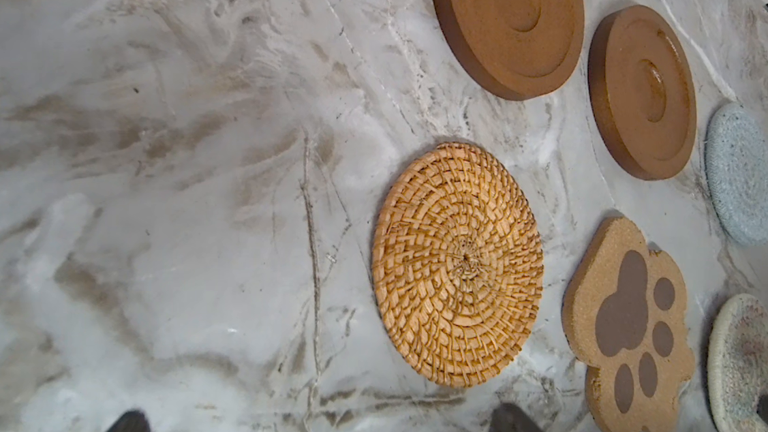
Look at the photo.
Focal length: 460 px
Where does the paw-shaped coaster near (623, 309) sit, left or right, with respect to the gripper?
Right

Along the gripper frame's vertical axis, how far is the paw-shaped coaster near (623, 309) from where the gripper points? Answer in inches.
4.0 in down

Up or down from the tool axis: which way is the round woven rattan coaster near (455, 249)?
Down

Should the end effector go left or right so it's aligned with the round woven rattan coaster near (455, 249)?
Right

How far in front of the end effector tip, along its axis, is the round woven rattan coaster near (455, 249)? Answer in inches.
Around 4.5 in

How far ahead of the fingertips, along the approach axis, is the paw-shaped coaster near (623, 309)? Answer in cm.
Around 14.4 cm

